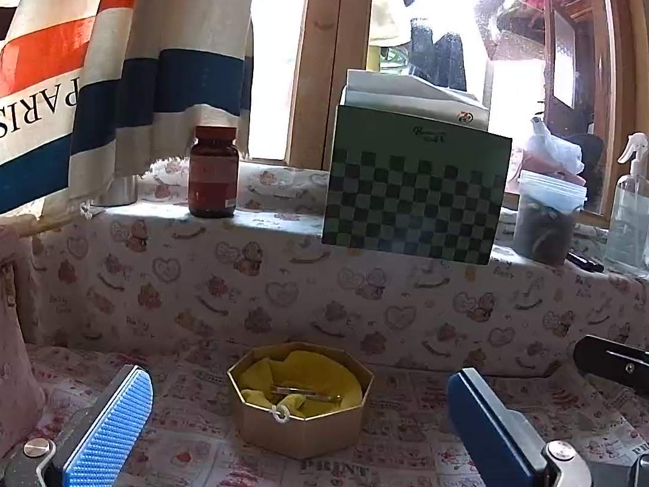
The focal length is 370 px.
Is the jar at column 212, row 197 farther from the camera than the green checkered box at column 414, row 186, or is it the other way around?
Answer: The jar is deeper.
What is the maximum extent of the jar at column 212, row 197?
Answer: About 10.2 cm, I think.
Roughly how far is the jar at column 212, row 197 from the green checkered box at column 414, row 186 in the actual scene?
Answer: About 21.4 cm apart.
